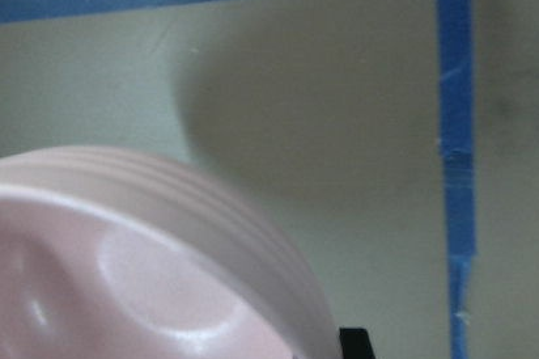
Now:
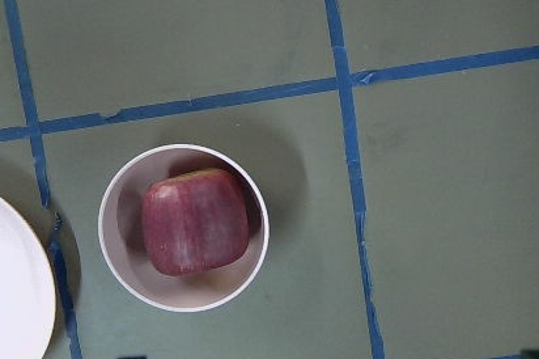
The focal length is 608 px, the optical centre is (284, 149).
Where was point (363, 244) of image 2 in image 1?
[456, 315]
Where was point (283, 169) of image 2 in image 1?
[293, 153]
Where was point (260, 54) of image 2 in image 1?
out of view
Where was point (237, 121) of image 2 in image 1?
[192, 40]
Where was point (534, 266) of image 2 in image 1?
out of view
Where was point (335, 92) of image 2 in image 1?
out of view
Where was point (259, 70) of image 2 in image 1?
out of view
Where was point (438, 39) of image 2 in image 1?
out of view
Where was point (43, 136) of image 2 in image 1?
out of view
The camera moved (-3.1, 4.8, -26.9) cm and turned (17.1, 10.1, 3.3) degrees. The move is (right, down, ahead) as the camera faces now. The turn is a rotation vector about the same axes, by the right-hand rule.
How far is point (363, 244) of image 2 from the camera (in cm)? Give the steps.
Match in image 1: (456, 315)
Lens distortion: small
With the camera's turn undone = (456, 315) rotated by (-17.1, -10.1, -3.3) degrees = (375, 515)
Shift in y = 515 − 244 = 271 px
Pixels from centre = 515 − 149 = 366 px
Depth = (focal length × move down − pixels from centre × move ahead) ÷ shift = (608 × 4.8 − 366 × (-26.9)) ÷ 271 = (2918.4 − (-9845.4)) ÷ 271 = 12763.8 ÷ 271 = 47.1 cm
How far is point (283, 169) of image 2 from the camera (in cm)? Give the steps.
Match in image 1: (293, 153)
Lens distortion: small
With the camera's turn undone = (293, 153) rotated by (-17.1, -10.1, -3.3) degrees = (188, 345)
Shift in y = 345 − 169 = 176 px
Pixels from centre = 345 − 149 = 196 px
Depth = (focal length × move down − pixels from centre × move ahead) ÷ shift = (608 × 4.8 − 196 × (-26.9)) ÷ 176 = (2918.4 − (-5272.4)) ÷ 176 = 8190.8 ÷ 176 = 46.5 cm
